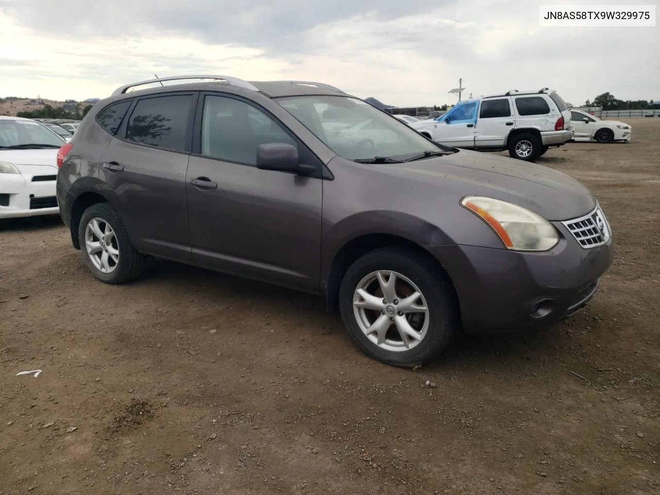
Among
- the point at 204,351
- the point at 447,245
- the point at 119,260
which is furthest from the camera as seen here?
the point at 119,260

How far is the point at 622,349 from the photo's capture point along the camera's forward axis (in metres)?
3.47

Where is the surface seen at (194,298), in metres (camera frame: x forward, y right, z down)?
(4.59, -1.17, 0.44)

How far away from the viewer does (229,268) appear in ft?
13.1

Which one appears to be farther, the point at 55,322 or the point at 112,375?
the point at 55,322

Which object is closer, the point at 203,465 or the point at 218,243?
the point at 203,465

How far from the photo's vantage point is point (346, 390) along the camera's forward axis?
3096 millimetres

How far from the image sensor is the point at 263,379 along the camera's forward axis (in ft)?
10.7

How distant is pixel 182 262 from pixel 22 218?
17.9 ft

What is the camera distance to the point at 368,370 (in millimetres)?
3301

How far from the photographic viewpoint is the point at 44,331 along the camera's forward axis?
400 centimetres

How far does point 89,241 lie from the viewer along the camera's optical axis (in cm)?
497

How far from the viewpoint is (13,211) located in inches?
283

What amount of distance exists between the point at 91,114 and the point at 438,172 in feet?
11.3

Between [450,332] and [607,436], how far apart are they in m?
0.92

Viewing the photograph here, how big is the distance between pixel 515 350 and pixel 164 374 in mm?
2262

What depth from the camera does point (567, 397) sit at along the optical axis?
2965 millimetres

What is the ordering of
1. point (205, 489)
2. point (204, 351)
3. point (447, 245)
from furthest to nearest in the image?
point (204, 351)
point (447, 245)
point (205, 489)

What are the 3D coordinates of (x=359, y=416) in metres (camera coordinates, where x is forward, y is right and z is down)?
(2.84, 0.16, 0.90)

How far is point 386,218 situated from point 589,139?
2146cm

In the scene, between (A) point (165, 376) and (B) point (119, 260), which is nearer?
(A) point (165, 376)

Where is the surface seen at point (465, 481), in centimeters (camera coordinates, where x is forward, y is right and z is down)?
(233, 59, 102)

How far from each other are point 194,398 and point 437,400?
1.37m
